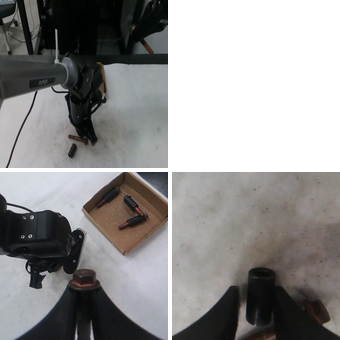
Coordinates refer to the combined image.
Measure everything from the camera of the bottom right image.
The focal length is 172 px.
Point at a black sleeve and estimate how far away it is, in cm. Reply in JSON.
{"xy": [260, 300], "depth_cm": 10.8}
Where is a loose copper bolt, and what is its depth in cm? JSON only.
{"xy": [316, 310], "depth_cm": 10.9}
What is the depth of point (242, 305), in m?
0.129
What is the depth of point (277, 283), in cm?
12.2
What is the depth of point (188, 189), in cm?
11.2
